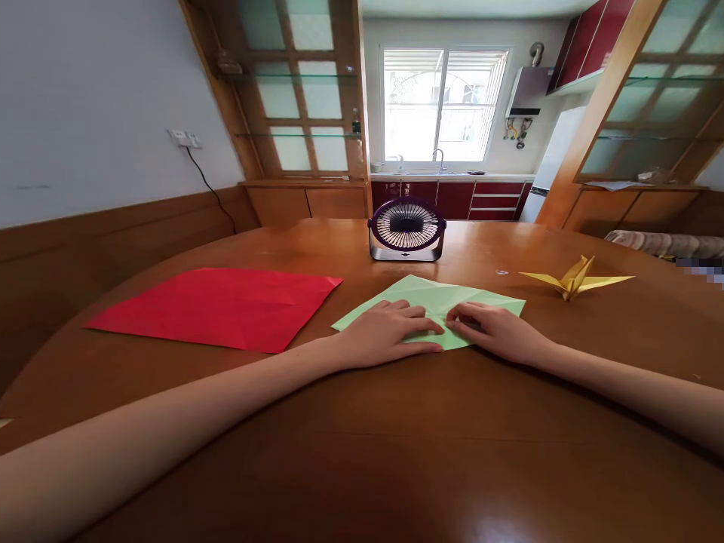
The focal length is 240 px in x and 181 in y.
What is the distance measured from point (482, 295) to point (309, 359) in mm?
282

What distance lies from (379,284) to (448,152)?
350.0 cm

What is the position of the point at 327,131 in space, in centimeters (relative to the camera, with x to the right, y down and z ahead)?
(-22.5, -128.8, 173.4)

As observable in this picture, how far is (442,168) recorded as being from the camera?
2967 millimetres

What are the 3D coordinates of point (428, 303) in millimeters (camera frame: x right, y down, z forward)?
(105, 68, 367)

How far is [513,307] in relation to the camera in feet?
1.10

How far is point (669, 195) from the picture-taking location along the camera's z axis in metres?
1.40

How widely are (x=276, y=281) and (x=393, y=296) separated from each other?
0.713 ft

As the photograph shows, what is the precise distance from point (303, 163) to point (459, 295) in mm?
1977

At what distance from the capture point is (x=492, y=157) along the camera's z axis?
294.3cm

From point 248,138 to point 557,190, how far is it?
227.2cm

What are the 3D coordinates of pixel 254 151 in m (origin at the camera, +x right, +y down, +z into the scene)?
(-0.738, -1.123, 1.843)

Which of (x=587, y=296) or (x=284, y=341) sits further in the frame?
(x=587, y=296)

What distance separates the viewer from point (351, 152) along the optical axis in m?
1.77

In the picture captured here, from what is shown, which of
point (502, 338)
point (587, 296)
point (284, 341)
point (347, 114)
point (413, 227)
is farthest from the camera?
point (347, 114)

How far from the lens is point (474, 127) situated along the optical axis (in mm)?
3339

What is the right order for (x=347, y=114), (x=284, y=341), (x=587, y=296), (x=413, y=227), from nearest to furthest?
(x=284, y=341)
(x=587, y=296)
(x=413, y=227)
(x=347, y=114)

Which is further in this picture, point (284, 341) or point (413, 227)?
point (413, 227)

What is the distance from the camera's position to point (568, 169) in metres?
1.52

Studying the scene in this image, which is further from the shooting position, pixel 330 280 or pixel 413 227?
pixel 413 227

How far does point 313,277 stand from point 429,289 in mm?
218

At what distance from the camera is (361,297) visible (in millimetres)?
407

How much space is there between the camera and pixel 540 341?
227mm
